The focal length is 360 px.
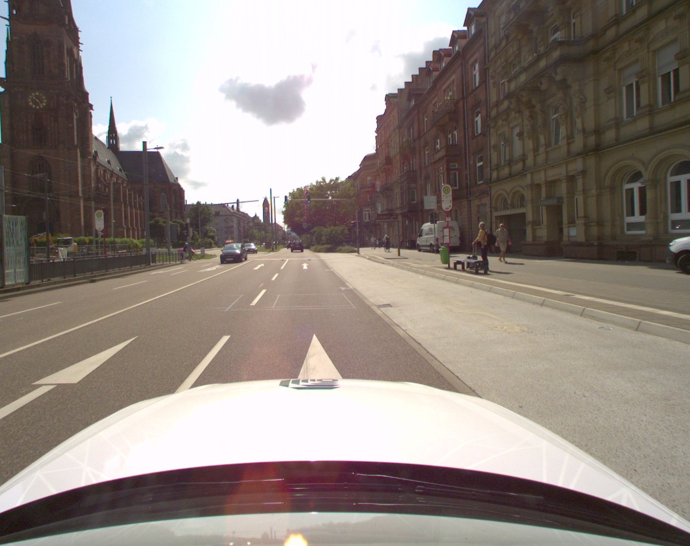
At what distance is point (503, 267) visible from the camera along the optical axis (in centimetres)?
1582

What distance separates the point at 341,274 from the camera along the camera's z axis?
56.2ft

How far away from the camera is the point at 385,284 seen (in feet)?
40.0

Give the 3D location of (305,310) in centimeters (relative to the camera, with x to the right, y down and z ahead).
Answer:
(-94, 81, 803)

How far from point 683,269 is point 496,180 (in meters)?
14.6

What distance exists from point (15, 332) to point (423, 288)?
378 inches

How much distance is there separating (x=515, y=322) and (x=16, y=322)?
32.4 feet

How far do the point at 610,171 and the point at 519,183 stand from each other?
21.5 ft

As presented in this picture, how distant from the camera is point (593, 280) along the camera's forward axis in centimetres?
1091

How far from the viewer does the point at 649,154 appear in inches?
588

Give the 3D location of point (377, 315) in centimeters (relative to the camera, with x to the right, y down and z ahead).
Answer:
(60, 84, 753)

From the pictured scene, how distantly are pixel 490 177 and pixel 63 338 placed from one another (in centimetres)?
2645

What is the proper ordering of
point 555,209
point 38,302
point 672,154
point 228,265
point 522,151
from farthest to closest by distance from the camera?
point 228,265
point 522,151
point 555,209
point 672,154
point 38,302

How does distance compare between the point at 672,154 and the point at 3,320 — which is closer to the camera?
the point at 3,320

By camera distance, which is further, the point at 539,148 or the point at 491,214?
the point at 491,214

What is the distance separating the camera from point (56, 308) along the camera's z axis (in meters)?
8.72

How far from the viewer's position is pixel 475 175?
28306 millimetres

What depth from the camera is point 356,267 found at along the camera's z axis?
1974cm

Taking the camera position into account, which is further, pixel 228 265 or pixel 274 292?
pixel 228 265

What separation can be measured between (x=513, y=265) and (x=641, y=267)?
14.0ft

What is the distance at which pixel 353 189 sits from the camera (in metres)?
79.5

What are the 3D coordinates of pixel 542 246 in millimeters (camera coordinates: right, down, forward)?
(10475, -1500, 20816)

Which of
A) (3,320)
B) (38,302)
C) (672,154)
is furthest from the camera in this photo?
(672,154)
